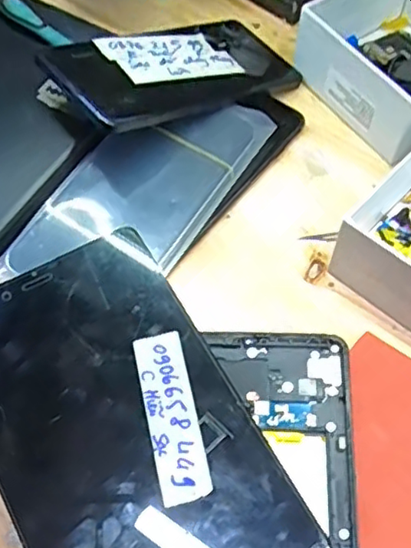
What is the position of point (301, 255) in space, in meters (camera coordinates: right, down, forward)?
(0.057, -0.009, 0.353)

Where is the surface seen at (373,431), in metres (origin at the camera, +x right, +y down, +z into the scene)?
(0.084, 0.078, 0.282)

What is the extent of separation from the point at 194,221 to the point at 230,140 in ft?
0.189

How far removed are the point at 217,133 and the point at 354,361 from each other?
0.529 feet

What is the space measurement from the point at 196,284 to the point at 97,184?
0.282 feet

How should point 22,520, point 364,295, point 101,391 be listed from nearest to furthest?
point 22,520 → point 101,391 → point 364,295

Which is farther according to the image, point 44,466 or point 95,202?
point 95,202

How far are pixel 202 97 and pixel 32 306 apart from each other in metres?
0.165

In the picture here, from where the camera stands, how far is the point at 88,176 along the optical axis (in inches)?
14.58

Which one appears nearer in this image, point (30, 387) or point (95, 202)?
point (30, 387)

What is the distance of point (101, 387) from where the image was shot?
0.290 m

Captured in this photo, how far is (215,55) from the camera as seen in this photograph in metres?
0.410

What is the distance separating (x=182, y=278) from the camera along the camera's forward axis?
1.118 ft

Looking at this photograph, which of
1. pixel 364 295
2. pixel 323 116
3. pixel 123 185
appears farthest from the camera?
pixel 323 116

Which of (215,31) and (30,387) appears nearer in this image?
(30,387)

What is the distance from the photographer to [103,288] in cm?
32.0

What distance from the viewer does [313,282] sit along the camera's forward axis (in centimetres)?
34.3

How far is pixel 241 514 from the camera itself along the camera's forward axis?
0.826ft

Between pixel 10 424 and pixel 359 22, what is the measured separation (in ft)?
1.134

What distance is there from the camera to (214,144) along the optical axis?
1.221ft

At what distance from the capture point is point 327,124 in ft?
1.340

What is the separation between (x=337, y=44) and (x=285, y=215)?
4.36 inches

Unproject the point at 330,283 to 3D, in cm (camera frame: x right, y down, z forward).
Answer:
(7.2, 0.7, 34.3)
